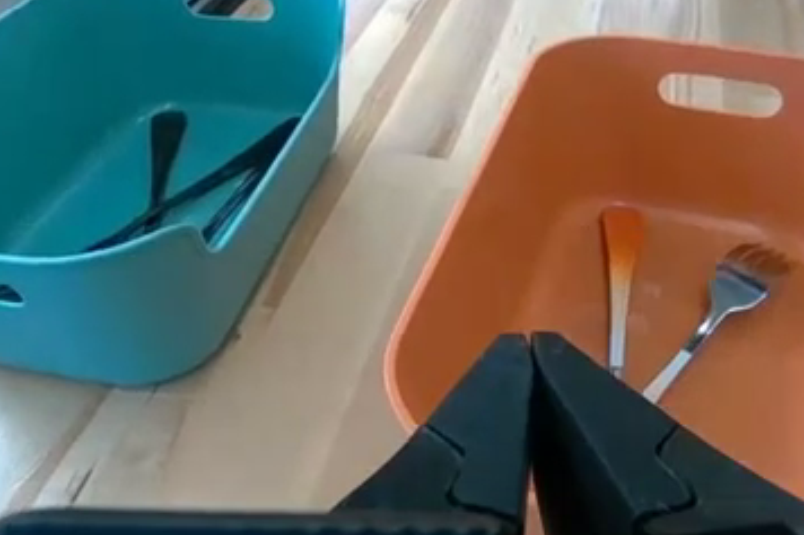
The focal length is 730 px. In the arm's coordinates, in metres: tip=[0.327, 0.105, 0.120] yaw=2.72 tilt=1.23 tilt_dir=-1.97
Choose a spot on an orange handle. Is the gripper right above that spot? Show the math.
Orange handle: at (617, 258)
Going straight down, the gripper lands: below the picture
Offset right in the picture ≈ 0.045 m
Offset up in the picture ≈ 0.154 m
Picture right, in the arm's axes = (cos(yaw), sin(yaw)) = (cos(2.72), sin(2.72)) = (-0.912, 0.409)
Picture up, in the arm's axes = (-sin(yaw), cos(yaw)) = (-0.409, -0.912)
Move = offset right × picture right + offset up × picture up = 0.045 × (-0.912, 0.409) + 0.154 × (-0.409, -0.912) = (-0.104, -0.122) m
New position = tip + move = (0.327, 0.105) + (-0.104, -0.122) = (0.223, -0.017) m
Length of the move = √((-0.104)² + (-0.122)²) = 0.160 m
Lined up (within 0.02 m)? 0.160 ≥ 0.02, so no
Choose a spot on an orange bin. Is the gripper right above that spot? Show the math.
Orange bin: at (802, 168)
Going straight down, the gripper lands: below the picture
Offset right in the picture ≈ 0.121 m
Offset up in the picture ≈ 0.175 m
Picture right, in the arm's axes = (cos(yaw), sin(yaw)) = (cos(2.72), sin(2.72)) = (-0.912, 0.409)
Picture up, in the arm's axes = (-sin(yaw), cos(yaw)) = (-0.409, -0.912)
Move = offset right × picture right + offset up × picture up = 0.121 × (-0.912, 0.409) + 0.175 × (-0.409, -0.912) = (-0.182, -0.110) m
New position = tip + move = (0.327, 0.105) + (-0.182, -0.110) = (0.145, -0.005) m
Length of the move = √((-0.182)² + (-0.110)²) = 0.213 m
Lined up (within 0.02 m)? 0.213 ≥ 0.02, so no
